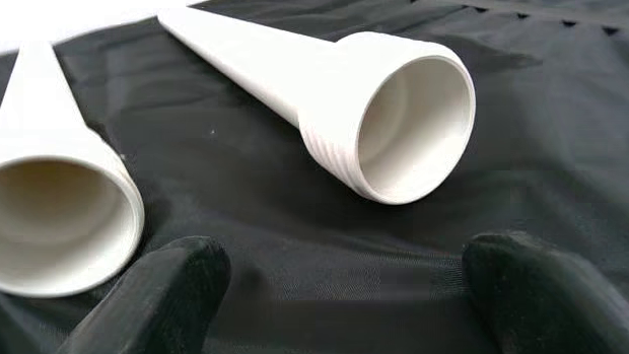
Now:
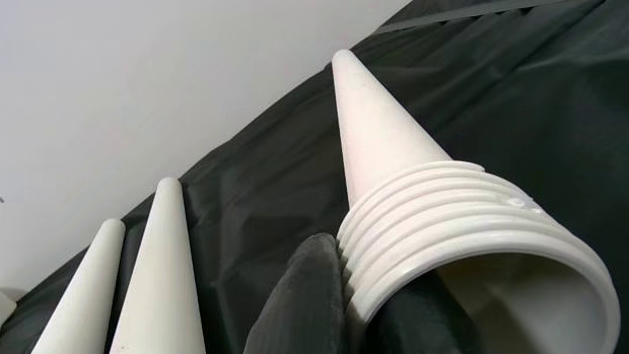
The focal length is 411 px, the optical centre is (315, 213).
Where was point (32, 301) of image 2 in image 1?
out of view
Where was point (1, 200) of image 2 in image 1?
out of view
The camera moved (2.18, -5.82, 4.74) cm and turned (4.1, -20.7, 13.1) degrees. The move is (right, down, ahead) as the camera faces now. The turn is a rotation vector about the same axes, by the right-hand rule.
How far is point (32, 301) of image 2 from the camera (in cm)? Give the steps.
Match in image 1: out of view, so can't triangulate
Estimated depth ≈ 45.0 cm
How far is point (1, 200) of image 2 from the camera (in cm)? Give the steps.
Match in image 1: out of view, so can't triangulate
Estimated depth ≈ 45.5 cm
